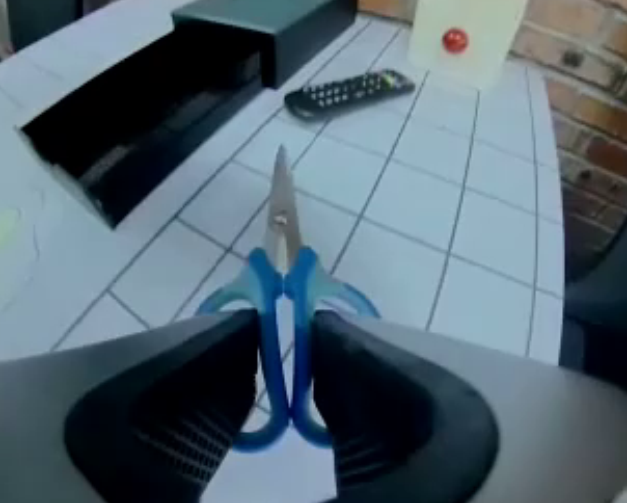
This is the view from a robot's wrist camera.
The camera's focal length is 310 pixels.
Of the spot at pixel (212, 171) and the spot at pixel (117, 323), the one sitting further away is the spot at pixel (212, 171).
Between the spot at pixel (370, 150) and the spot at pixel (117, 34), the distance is 456 mm.
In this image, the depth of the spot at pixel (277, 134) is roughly 264 mm.
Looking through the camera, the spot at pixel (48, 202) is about 210 mm away.
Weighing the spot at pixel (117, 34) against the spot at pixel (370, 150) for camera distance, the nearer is the spot at pixel (370, 150).
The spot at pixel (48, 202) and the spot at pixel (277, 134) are 210 mm apart.
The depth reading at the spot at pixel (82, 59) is 322 mm.
